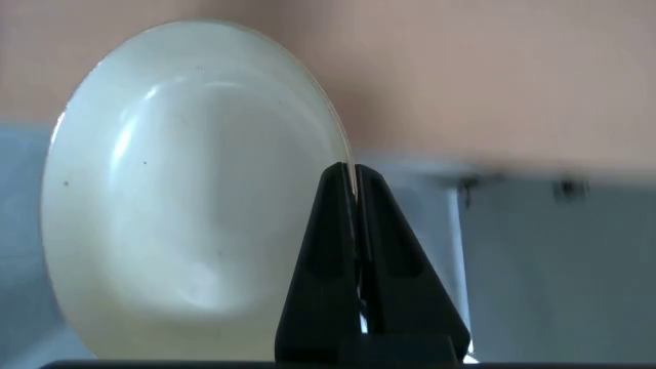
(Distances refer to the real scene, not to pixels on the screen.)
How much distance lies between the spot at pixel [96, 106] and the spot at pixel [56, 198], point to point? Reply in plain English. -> 4.6 cm
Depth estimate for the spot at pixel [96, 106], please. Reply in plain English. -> Looks like 15.3 cm.
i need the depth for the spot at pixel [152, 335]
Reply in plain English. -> Around 15.2 cm.
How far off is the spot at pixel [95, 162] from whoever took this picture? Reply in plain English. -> 16.0 cm from the camera.
